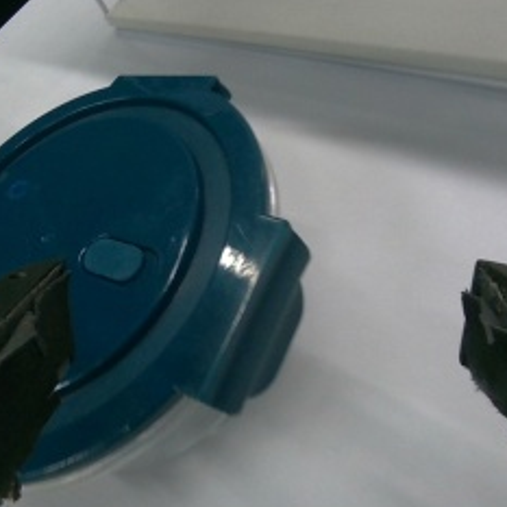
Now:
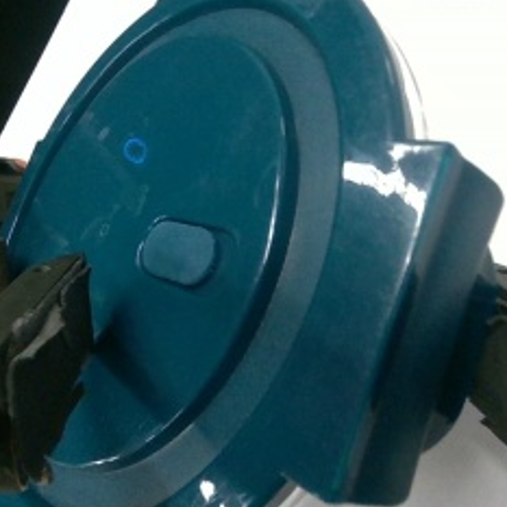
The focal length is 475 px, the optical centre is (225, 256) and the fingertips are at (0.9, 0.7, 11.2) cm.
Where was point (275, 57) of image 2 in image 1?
[196, 149]
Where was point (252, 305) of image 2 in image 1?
[163, 297]
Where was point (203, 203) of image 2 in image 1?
[137, 230]
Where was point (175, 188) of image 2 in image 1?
[116, 218]
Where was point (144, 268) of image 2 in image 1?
[84, 267]
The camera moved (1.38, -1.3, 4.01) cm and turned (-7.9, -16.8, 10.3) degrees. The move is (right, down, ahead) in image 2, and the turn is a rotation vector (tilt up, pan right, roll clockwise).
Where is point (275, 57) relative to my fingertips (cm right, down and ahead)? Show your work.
Match in image 1: (196, 149)
Lens distortion: small
With the camera's turn undone = (196, 149) rotated by (7.9, 16.8, -10.3) degrees = (312, 69)
Shift in x = 312 - 275 = 37 px
Pixels from centre = 312 - 225 = 87 px
Depth = (focal length * move right - pixels from centre * move ahead) / shift = (475 * 1.38 - 87 * 4.01) / 37 = (655.5 - 348.87) / 37 = 306.63 / 37 = 8.3 cm
Right of the camera = (x - centre x) * depth / focal length = (275 - 225) * 8.3 / 475 = 0.9 cm
Down from the camera = (y - centre y) * depth / focal length = (57 - 256) * 8.3 / 475 = -3.5 cm
From the fingertips = (right, down, depth) - fingertips = (0.9, -3.5, 8.3) - (0.9, 0.7, 11.2) = (0.0, -4.2, -2.9) cm
Would closing now pinch that exact spot? no
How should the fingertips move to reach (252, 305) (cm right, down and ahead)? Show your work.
Match in image 1: (163, 297)
Lens distortion: small
With the camera's turn undone = (163, 297) rotated by (7.9, 16.8, -10.3) degrees = (305, 229)
Shift in y = 229 - 305 = -76 px
Pixels from centre = 229 - 256 = -27 px
Depth = (focal length * move down - pixels from centre * move ahead) / shift = (475 * (-1.3) - (-27) * 4.01) / (-76) = (-617.5 - (-108.27)) / (-76) = -509.23 / (-76) = 6.7 cm
Right of the camera = (x - centre x) * depth / focal length = (252 - 225) * 6.7 / 475 = 0.4 cm
Down from the camera = (y - centre y) * depth / focal length = (305 - 256) * 6.7 / 475 = 0.7 cm
From the fingertips = (right, down, depth) - fingertips = (0.4, 0.7, 6.7) - (0.9, 0.7, 11.2) = (-0.5, 0.0, -4.5) cm
Would closing now pinch that exact spot? maybe
